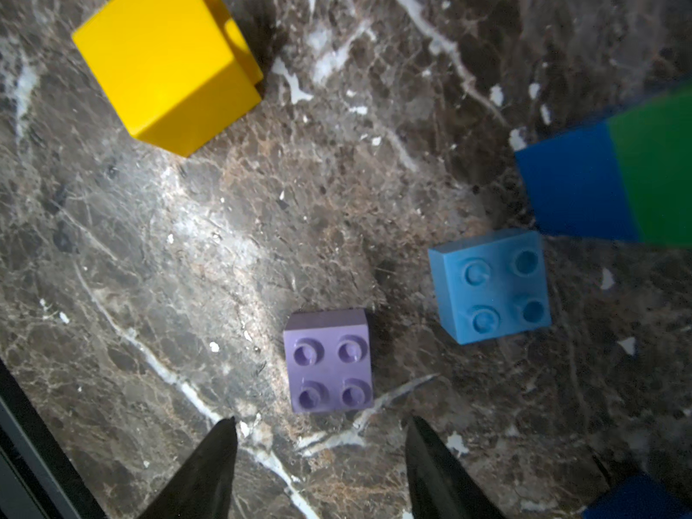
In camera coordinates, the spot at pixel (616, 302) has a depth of 130 millimeters.
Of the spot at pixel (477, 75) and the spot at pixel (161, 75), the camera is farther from the spot at pixel (477, 75).
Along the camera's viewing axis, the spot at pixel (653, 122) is 72 millimeters out.
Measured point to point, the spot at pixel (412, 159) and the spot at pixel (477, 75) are 35 millimeters apart.
